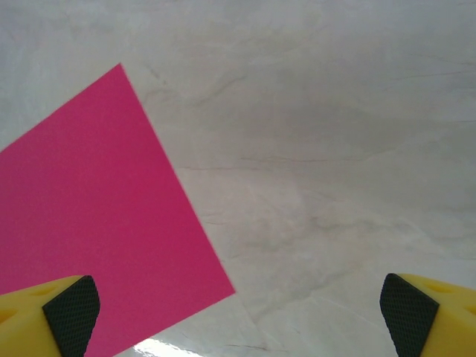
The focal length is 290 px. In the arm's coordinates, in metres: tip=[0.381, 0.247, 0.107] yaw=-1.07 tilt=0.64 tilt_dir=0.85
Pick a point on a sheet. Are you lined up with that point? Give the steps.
Sheet: at (97, 216)
Spot straight below the gripper: (275, 255)
Error right in the image ~ -0.132 m
Error up in the image ~ 0.025 m
Image right, in the arm's axes = (cos(yaw), sin(yaw)) = (cos(-1.07), sin(-1.07)) = (0.480, -0.877)
Image up, in the arm's axes = (-sin(yaw), cos(yaw)) = (0.877, 0.480)
Move = error right * image right + error up * image up = -0.132 * (0.480, -0.877) + 0.025 * (0.877, 0.480) = (-0.041, 0.128) m
Target = tip + move = (0.381, 0.247) + (-0.041, 0.128) = (0.340, 0.375) m
Length of the move = sqrt((-0.041)**2 + 0.128**2) = 0.134 m
Lined up (within 0.02 m)? 0.134 >= 0.02, so no
